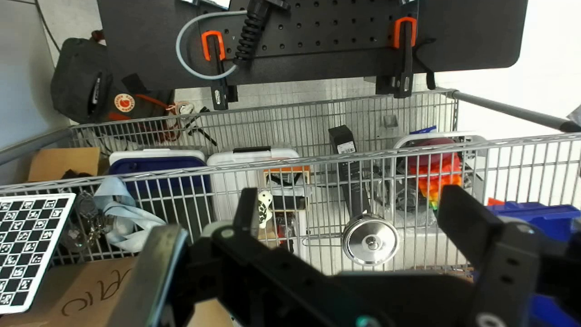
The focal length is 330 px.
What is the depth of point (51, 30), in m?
1.206
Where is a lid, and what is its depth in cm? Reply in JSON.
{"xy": [371, 243], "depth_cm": 61.4}
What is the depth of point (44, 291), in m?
0.581
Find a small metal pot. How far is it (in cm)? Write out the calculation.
Pixel: (359, 219)
Edge pixels: (343, 230), (396, 252)
Apparent size = √((396 - 343)² + (252 - 230)²) = 57 px
Physical size ≈ 11.1 cm
Depth = focal length × physical size / apparent size = 330 × 11.1 / 57 = 64.3 cm
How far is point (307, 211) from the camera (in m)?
1.062
